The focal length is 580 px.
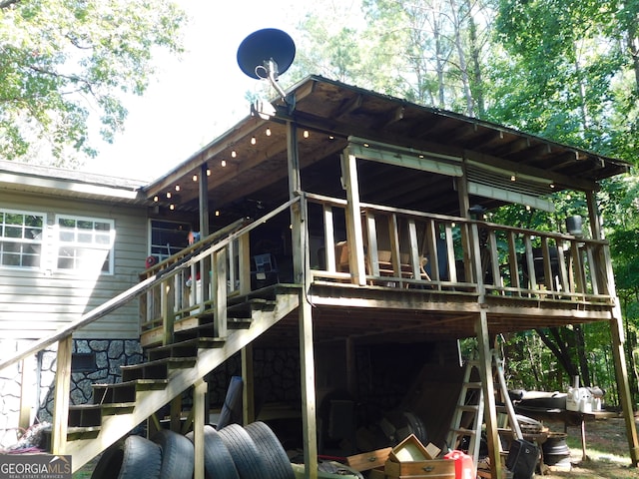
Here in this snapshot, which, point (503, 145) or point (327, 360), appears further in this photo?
point (327, 360)

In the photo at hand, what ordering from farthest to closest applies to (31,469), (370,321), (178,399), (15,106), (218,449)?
(15,106) > (370,321) > (178,399) > (218,449) > (31,469)

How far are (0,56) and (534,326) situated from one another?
15930 mm

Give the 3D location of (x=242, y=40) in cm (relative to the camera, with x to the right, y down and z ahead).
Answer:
(-84, -216, 623)

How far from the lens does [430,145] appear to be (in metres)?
7.61

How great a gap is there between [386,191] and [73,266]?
5264 mm

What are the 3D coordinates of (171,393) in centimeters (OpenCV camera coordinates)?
(-128, 133, 498)

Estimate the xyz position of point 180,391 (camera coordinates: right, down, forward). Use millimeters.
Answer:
(-1209, 1322, 5000)

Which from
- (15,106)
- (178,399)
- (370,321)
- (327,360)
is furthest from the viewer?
(15,106)

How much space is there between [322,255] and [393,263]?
52.9 inches

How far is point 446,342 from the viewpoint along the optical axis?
433 inches

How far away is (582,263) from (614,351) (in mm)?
1520

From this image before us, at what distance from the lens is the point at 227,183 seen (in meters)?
8.84

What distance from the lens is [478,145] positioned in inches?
315

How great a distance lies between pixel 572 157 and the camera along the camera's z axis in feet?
28.0

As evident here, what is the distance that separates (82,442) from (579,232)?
7507 millimetres

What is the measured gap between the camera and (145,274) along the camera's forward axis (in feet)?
30.1

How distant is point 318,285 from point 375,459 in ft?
7.88

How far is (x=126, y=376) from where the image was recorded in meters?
5.96

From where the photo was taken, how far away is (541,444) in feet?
26.1

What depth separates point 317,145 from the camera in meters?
7.51

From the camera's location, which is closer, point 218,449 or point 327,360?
point 218,449

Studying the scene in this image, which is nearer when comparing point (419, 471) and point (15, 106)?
point (419, 471)
